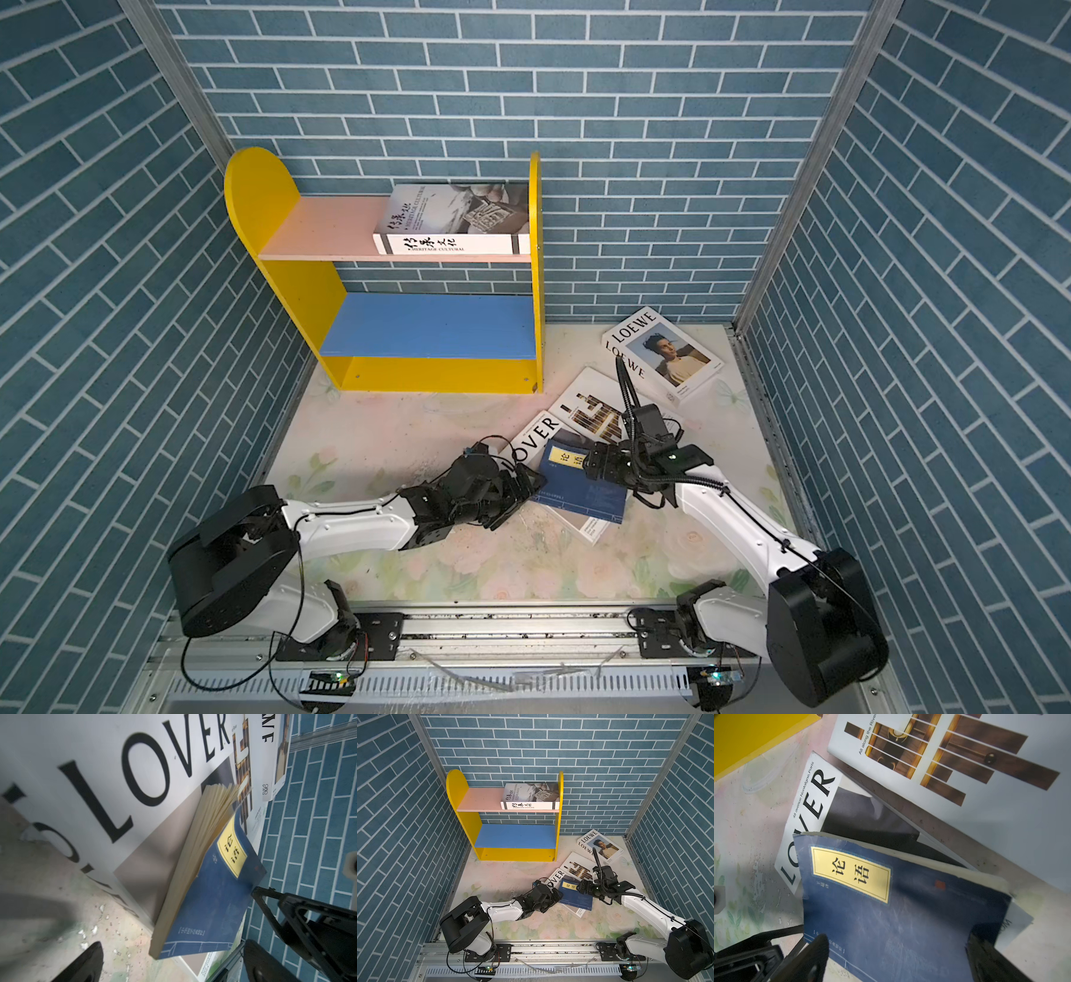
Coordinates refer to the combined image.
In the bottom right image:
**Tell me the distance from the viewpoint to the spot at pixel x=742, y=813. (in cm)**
About 36.3 cm.

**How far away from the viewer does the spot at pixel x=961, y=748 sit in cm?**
About 13.3 cm.

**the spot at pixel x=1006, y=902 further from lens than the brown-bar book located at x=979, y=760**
No.

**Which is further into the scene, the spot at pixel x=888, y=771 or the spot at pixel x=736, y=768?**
The spot at pixel x=736, y=768.

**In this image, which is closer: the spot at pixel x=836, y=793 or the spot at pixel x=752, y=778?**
The spot at pixel x=836, y=793.

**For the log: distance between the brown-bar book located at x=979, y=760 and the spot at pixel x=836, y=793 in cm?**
About 14.4 cm.

